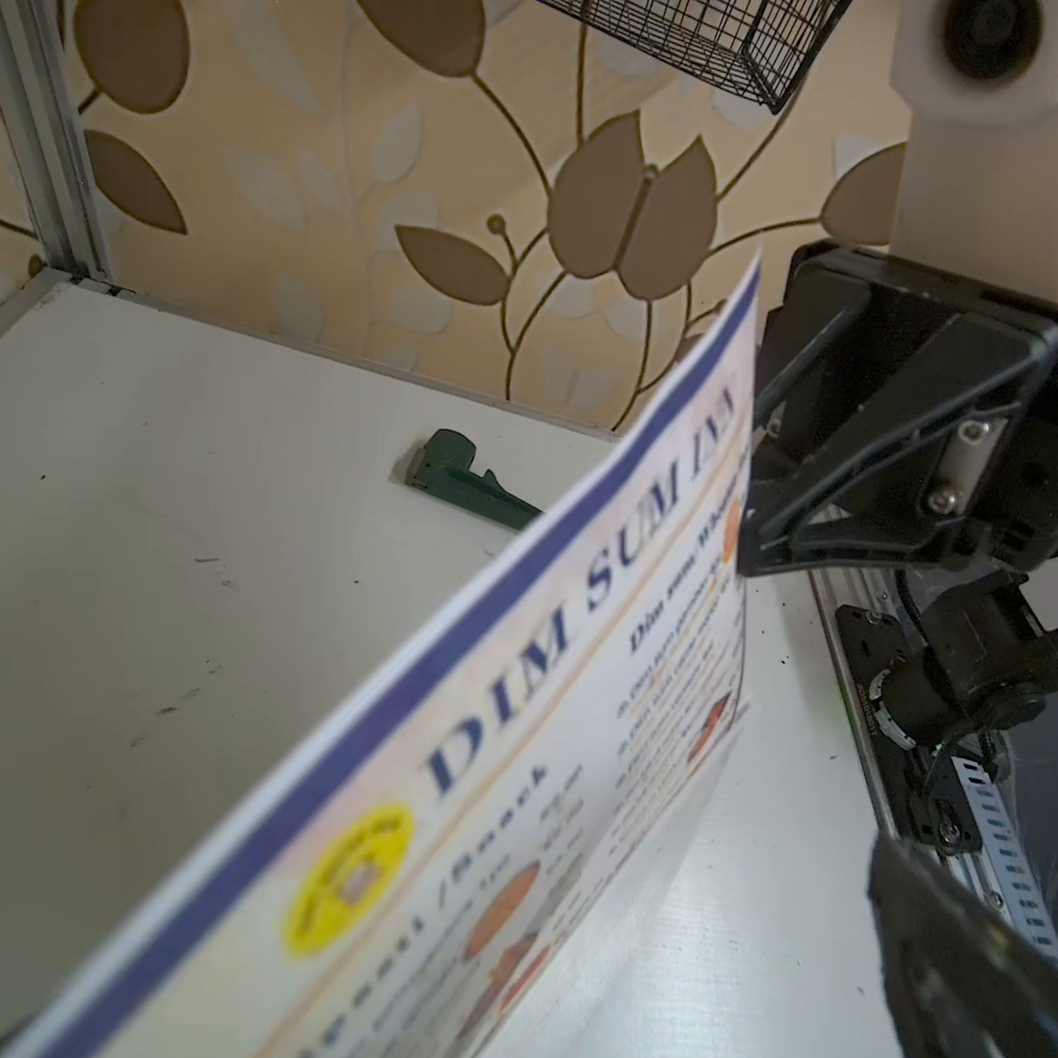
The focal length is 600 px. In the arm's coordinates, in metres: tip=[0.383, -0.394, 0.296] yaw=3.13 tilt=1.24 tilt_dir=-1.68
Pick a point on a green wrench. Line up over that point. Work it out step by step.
Green wrench: at (457, 472)
Going straight down, the gripper lands at: (528, 921)
Gap right in the picture ≈ -0.031 m
Gap up in the picture ≈ 0.341 m
Picture right, in the arm's axes = (cos(yaw), sin(yaw)) = (cos(3.13), sin(3.13)) = (-1.000, 0.012)
Picture up, in the arm's axes = (-sin(yaw), cos(yaw)) = (-0.012, -1.000)
Move = gap right × picture right + gap up × picture up = -0.031 × (-1.000, 0.012) + 0.341 × (-0.012, -1.000) = (0.027, -0.341) m
Target = tip + move = (0.383, -0.394) + (0.027, -0.341) = (0.410, -0.735) m
Length of the move = √(0.027² + (-0.341)²) = 0.342 m
Lined up before the move (within 0.02 m)? 0.342 ≥ 0.02, so no
